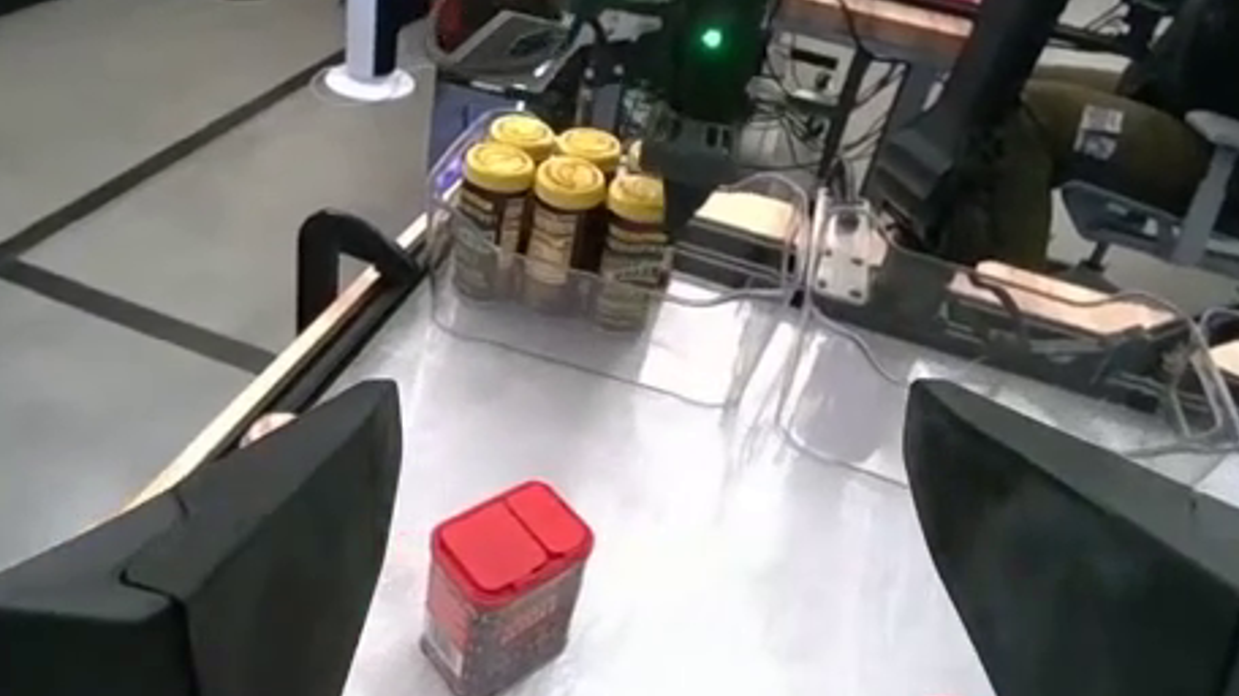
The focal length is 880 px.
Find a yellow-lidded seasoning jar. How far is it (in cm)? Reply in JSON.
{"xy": [495, 164], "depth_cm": 60.2}
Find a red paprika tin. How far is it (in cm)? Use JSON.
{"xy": [512, 547], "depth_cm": 38.2}
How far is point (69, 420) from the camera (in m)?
1.61
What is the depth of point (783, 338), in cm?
67.3
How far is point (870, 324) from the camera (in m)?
0.71
